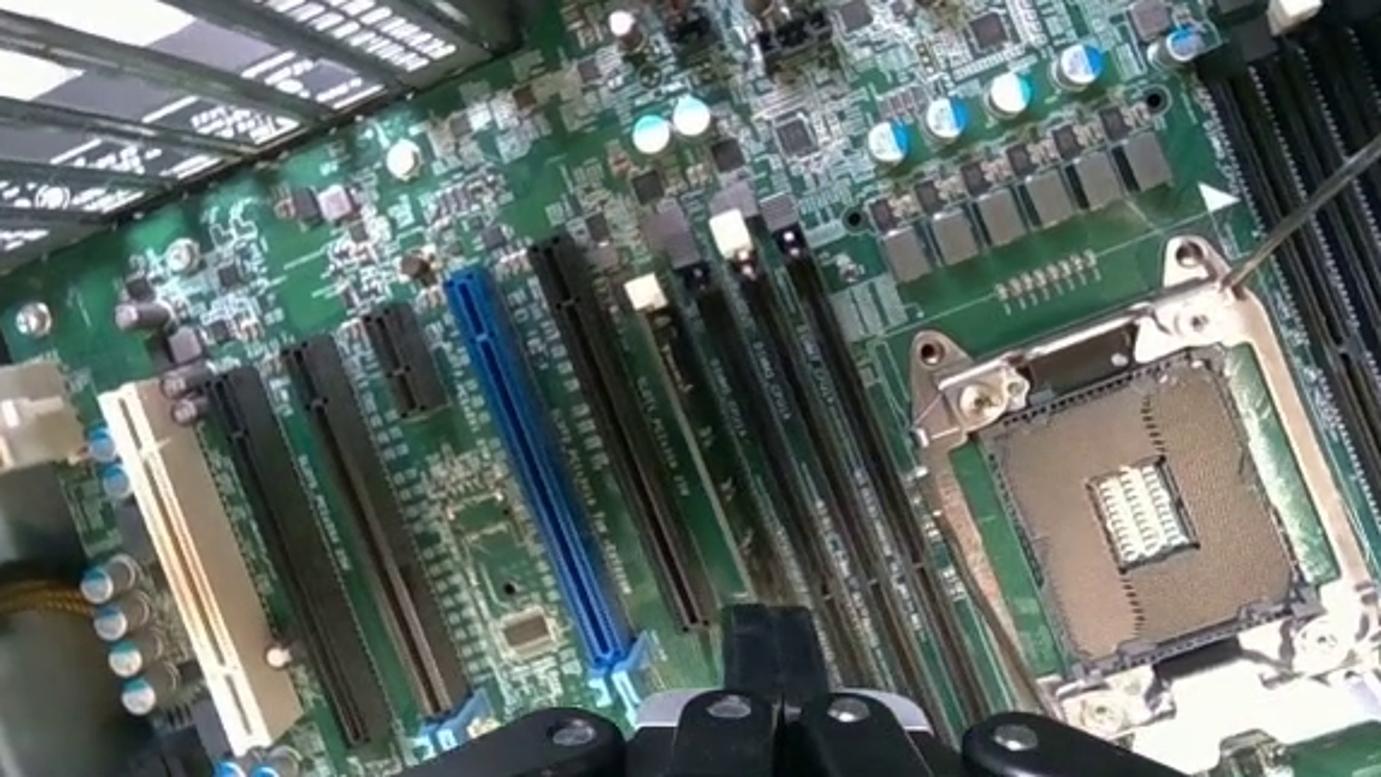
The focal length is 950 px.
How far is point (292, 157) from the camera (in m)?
0.219
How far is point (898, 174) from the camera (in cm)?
20.3
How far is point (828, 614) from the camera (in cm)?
20.4
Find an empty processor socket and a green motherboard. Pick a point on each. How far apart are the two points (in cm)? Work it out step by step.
Empty processor socket: at (1136, 520), depth ≈ 19.9 cm
Green motherboard: at (888, 143), depth ≈ 19.5 cm
Offset in the image plane ≈ 9.6 cm
Depth offset = 19.9 - 19.5 = 0.4 cm
Total distance = √(offset in the image plane² + depth offset²) = √(9.6² + 0.4²) = 9.6 cm
